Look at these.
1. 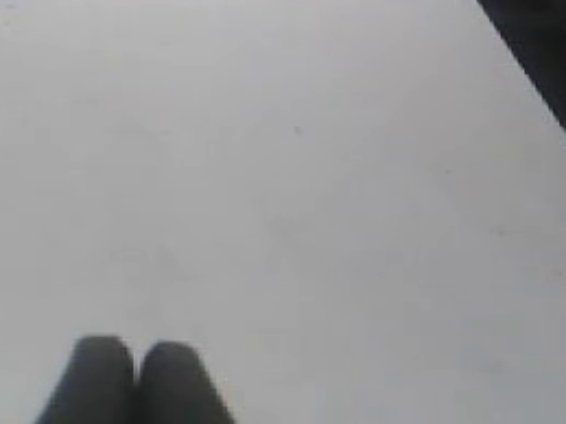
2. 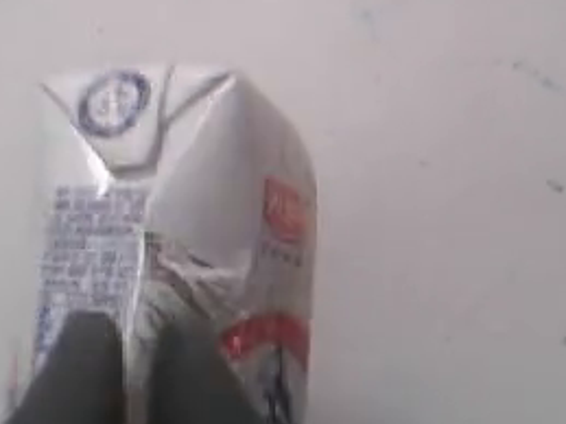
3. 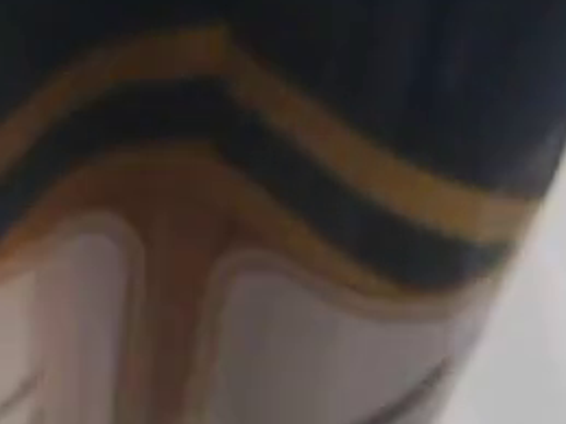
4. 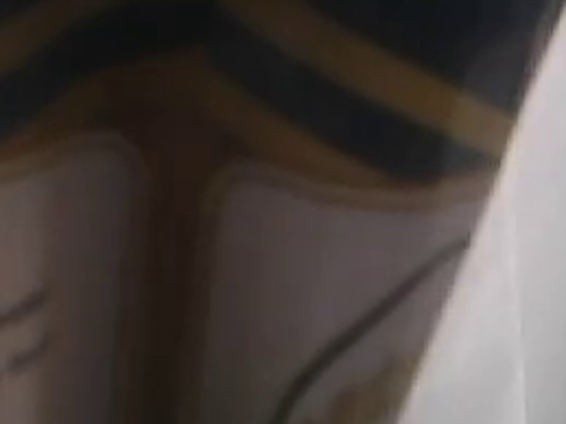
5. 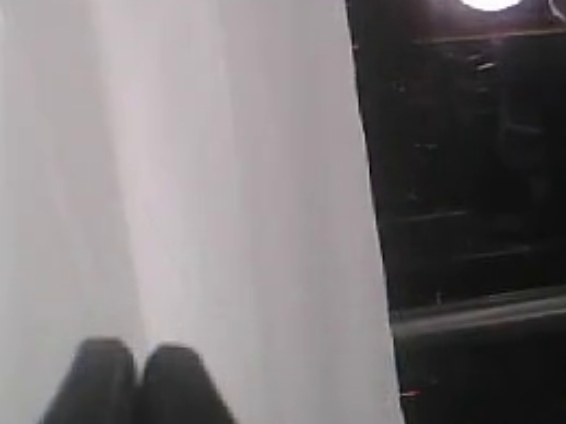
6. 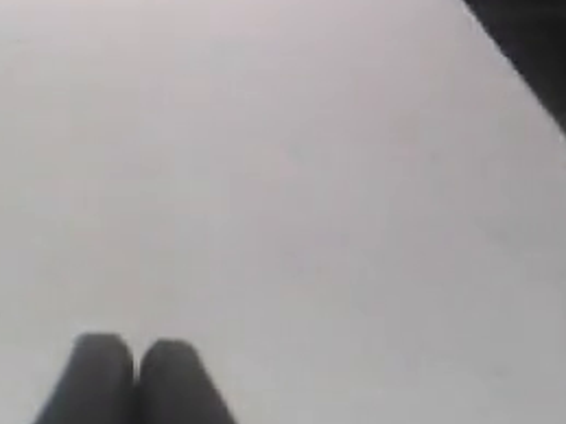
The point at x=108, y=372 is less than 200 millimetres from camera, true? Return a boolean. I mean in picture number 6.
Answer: True
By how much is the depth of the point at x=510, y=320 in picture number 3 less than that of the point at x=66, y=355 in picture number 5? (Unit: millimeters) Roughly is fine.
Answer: 122 millimetres.
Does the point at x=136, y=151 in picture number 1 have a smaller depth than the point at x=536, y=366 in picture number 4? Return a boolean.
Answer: True
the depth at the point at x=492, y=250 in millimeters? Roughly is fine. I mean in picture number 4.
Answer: 565 millimetres.
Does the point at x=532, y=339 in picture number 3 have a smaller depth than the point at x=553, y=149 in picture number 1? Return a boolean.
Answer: False
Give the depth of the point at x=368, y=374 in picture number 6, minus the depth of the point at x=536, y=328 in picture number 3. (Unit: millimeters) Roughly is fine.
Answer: -278 millimetres.
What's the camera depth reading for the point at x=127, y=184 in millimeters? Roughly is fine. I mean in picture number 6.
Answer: 417 millimetres.
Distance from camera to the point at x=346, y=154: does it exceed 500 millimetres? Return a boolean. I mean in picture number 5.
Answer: True
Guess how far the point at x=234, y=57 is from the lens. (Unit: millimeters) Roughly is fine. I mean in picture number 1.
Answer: 475 millimetres.
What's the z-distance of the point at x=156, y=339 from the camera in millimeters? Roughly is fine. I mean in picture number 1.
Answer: 340 millimetres.
